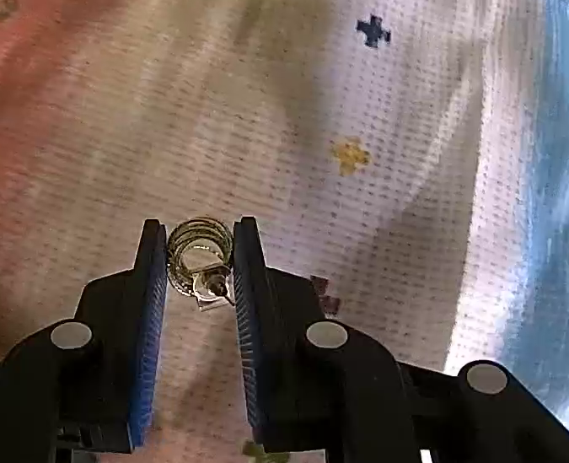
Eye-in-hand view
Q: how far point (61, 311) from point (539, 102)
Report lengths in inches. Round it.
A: 9 in
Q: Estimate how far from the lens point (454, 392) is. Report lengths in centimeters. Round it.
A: 8 cm
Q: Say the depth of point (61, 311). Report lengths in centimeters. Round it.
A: 18 cm
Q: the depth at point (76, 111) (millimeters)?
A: 198 mm
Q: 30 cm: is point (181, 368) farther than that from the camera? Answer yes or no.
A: no
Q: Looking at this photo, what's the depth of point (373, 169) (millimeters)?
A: 199 mm
